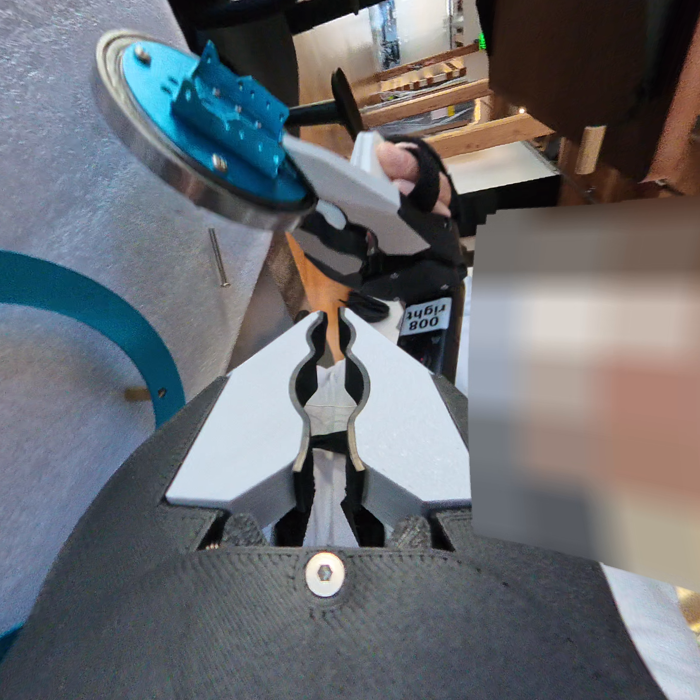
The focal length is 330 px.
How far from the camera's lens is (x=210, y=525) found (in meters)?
0.06

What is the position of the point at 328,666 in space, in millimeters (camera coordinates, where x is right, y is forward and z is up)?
(-3, 43, -40)

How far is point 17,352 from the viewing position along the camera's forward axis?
0.330 ft

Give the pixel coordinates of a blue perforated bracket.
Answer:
[230,113]

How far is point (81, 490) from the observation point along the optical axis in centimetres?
11.7

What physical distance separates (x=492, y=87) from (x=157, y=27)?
4.996ft

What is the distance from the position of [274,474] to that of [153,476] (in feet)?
0.08

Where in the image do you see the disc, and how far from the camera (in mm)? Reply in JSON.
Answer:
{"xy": [178, 178], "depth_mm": 110}

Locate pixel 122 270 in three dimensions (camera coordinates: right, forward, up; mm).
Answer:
(-100, 139, 35)

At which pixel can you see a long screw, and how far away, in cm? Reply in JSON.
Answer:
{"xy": [217, 257], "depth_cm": 20.6}

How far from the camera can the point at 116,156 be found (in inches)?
5.53

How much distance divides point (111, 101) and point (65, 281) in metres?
0.06

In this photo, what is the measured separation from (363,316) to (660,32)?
3.071 ft

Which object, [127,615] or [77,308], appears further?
[77,308]

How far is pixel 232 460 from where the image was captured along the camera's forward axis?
7.1 centimetres

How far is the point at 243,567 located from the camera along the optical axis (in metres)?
0.05

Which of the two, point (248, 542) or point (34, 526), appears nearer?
point (248, 542)

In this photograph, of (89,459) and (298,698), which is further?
(89,459)

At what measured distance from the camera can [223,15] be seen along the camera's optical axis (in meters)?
0.62

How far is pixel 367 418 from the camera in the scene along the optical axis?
0.08 metres
